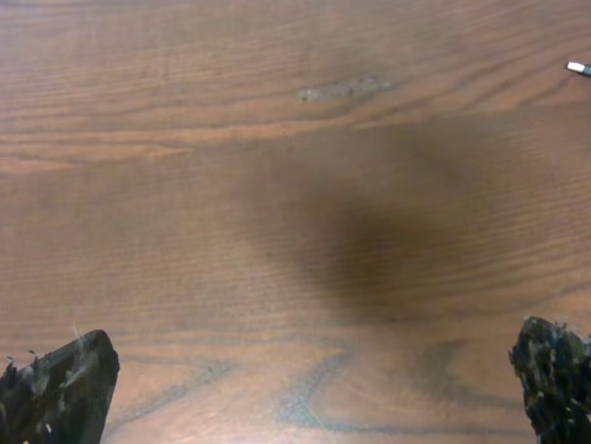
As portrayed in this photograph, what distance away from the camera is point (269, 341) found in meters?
0.284

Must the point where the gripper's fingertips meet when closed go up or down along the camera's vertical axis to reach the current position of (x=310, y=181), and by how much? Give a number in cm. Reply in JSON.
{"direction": "up", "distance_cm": 6.7}

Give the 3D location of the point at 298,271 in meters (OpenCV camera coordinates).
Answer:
(0.003, 0.037, 0.301)

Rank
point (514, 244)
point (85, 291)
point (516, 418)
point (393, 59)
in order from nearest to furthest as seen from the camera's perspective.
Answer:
1. point (516, 418)
2. point (514, 244)
3. point (85, 291)
4. point (393, 59)

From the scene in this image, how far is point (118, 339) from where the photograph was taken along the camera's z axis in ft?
0.969

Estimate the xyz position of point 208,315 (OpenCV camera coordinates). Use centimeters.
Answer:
(-6.4, 6.8, 29.6)

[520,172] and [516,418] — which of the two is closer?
[516,418]

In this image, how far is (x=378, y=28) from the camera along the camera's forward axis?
38.3cm

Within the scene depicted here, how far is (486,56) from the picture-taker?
35.9 cm

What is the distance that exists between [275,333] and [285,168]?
0.134m

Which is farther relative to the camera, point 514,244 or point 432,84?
point 432,84

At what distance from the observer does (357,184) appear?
0.323 m

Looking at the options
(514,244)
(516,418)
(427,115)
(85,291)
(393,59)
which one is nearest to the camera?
(516,418)

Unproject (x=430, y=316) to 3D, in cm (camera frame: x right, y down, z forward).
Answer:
(9.5, 6.6, 27.9)

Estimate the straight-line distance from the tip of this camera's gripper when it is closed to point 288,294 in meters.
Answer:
0.202

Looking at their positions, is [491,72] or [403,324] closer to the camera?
[403,324]

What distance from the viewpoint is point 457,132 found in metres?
0.332

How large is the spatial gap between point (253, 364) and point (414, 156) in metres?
0.206

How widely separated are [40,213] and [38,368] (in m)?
0.320

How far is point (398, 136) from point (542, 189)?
0.120 meters

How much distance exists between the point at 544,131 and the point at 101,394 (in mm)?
361

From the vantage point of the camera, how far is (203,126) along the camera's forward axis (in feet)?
1.181

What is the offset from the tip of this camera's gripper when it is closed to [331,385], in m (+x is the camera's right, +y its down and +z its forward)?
(0.023, 0.076, 0.174)

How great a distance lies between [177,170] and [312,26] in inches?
7.70

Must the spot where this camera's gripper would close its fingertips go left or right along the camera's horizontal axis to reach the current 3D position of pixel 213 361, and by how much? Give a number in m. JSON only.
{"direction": "left", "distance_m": 0.059}

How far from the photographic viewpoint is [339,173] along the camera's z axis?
32.9 cm

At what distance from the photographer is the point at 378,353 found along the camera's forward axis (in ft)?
0.898
